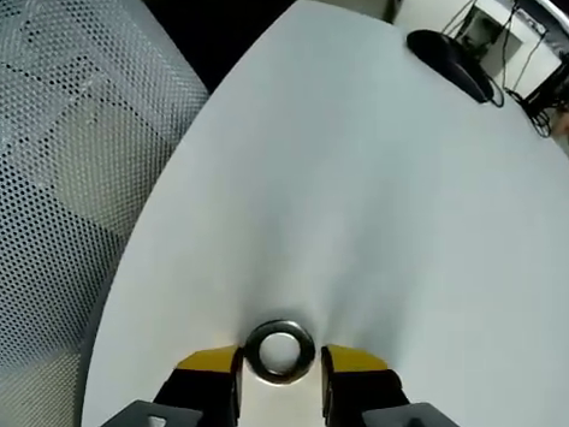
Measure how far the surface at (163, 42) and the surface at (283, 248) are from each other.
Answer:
Measured in 3D, the distance from the surface at (163, 42) to the surface at (283, 248) is 6.1 inches.
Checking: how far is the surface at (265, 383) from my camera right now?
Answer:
The z-distance from the camera to the surface at (265, 383) is 4.4 inches.
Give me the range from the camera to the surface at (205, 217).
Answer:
The photo places the surface at (205, 217) at a depth of 5.5 inches.
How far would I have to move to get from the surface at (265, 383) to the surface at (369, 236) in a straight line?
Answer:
Measured point to point, the surface at (265, 383) and the surface at (369, 236) are 4.0 inches apart.
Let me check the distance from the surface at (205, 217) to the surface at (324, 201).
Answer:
The distance separating the surface at (205, 217) and the surface at (324, 201) is roughly 2.7 inches.
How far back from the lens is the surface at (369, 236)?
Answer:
The z-distance from the camera to the surface at (369, 236) is 5.6 inches.
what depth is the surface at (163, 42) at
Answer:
The range from the camera to the surface at (163, 42) is 5.0 inches.
